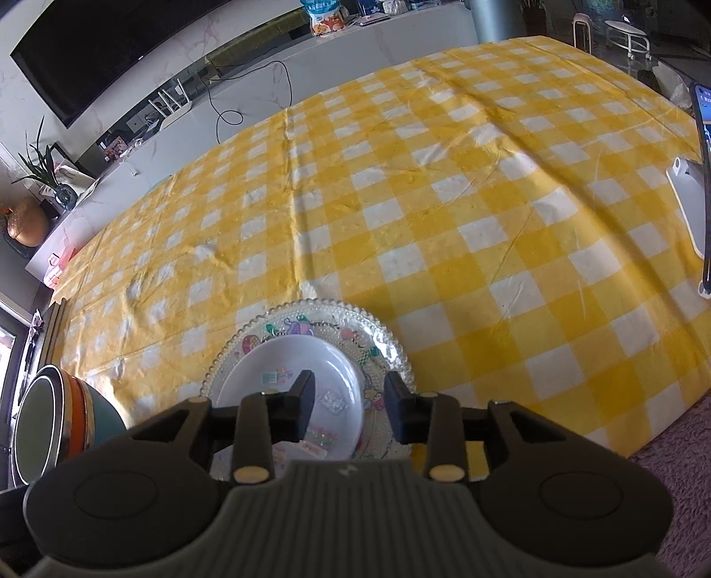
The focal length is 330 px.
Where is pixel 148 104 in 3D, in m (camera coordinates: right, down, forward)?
(-1.065, -1.028, 1.289)

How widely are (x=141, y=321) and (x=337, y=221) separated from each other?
24.0 centimetres

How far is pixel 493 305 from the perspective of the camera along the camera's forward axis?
19.3 cm

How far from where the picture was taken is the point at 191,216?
0.391 meters

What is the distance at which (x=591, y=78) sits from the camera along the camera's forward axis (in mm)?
284

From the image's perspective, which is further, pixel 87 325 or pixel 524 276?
pixel 87 325

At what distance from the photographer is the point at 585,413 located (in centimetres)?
14.0

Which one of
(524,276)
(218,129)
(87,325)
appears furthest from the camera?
(218,129)

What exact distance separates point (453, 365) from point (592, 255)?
0.125 meters

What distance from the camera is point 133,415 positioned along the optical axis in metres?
0.251

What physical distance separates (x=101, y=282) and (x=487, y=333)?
0.532m

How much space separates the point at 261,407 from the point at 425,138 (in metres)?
0.311

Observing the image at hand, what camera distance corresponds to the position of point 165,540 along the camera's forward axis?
0.035 m

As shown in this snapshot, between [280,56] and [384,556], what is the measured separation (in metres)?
1.653

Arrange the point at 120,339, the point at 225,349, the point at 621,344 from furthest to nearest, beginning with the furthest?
the point at 120,339 > the point at 225,349 > the point at 621,344

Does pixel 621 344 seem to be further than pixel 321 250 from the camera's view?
No

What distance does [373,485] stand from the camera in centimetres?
5.3

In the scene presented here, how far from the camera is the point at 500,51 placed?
15.15 inches

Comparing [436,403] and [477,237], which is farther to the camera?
[477,237]

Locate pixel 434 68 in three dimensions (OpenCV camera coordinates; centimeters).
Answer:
(12.6, -34.4, 39.9)

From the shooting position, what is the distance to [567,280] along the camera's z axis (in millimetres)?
182

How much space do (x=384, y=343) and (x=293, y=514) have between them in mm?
144

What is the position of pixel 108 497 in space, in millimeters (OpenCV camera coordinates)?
(-44, 36, 41)
